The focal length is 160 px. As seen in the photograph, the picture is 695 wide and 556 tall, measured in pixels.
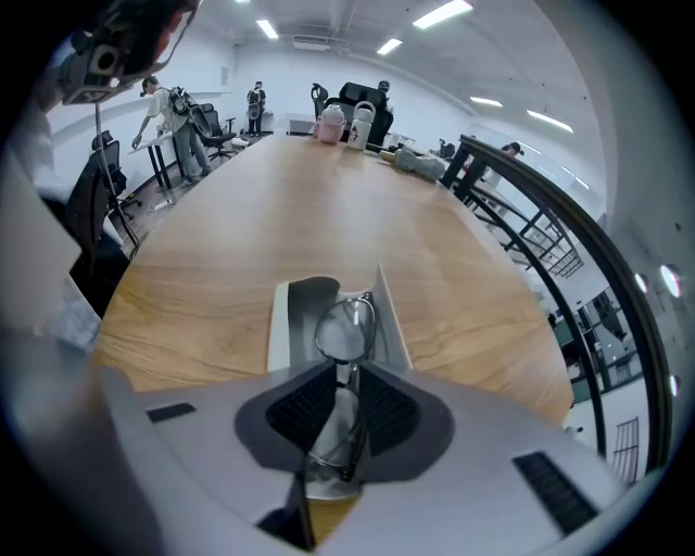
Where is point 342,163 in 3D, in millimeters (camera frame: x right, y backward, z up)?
(-23, -457, 356)

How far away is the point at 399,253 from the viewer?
0.237 meters

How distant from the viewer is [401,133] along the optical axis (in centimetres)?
428.3

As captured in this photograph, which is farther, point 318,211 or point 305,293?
point 318,211

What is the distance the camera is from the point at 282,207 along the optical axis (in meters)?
0.245

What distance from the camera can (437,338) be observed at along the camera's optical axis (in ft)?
0.540

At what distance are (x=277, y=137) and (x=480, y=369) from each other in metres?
1.009

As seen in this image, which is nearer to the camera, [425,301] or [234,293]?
[234,293]

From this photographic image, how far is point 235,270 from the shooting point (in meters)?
0.158

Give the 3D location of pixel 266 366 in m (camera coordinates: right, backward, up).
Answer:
(-0.068, -0.114, -0.074)

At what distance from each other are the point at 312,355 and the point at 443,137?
7250 mm

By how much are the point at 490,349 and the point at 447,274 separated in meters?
0.127

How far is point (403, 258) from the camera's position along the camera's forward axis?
0.232 meters

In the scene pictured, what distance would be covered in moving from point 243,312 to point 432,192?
609mm

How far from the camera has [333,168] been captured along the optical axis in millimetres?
406

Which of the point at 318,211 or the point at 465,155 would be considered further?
the point at 465,155

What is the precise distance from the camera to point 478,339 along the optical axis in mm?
174

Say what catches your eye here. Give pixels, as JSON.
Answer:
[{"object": "black railing", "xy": [543, 217]}]
